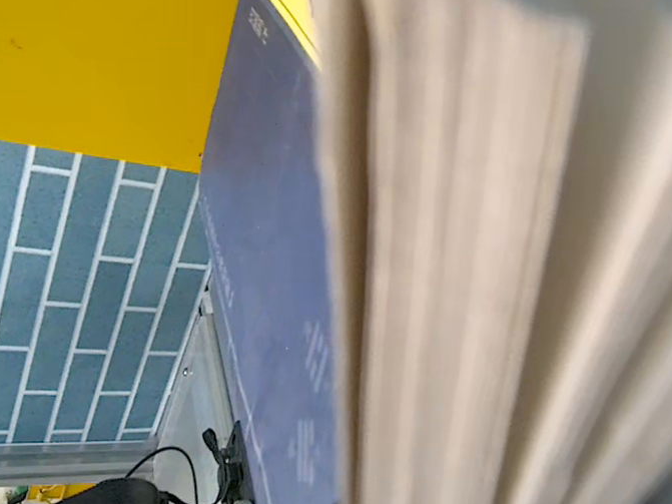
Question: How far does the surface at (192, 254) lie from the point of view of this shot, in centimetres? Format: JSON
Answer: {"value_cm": 79.6}

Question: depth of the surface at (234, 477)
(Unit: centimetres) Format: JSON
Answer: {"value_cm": 63.6}

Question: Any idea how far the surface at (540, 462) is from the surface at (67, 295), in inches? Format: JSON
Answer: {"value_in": 30.6}

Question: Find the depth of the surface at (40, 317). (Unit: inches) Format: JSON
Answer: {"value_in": 31.0}

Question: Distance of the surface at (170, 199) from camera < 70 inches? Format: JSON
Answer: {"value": true}

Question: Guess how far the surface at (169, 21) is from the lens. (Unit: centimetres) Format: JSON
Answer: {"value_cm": 21.1}

